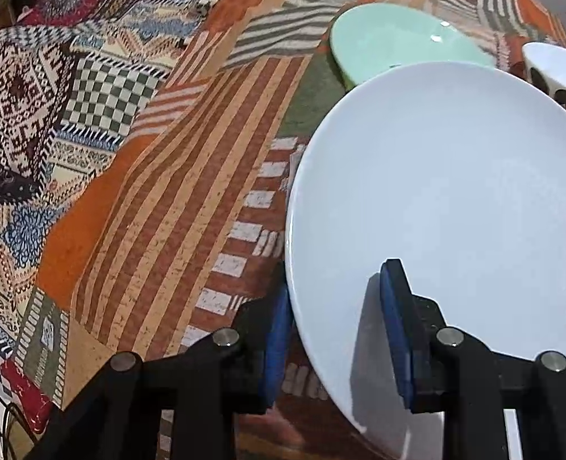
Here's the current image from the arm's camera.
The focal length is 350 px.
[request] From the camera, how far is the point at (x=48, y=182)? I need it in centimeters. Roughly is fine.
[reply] Approximately 38 centimetres.
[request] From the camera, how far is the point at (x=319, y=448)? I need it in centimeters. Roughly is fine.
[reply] Approximately 15 centimetres.
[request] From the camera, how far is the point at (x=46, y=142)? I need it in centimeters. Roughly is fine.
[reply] Approximately 38 centimetres.
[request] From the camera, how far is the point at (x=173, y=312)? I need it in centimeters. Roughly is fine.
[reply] Approximately 20 centimetres.
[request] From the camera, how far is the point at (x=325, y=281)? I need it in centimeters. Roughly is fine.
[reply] Approximately 11 centimetres.
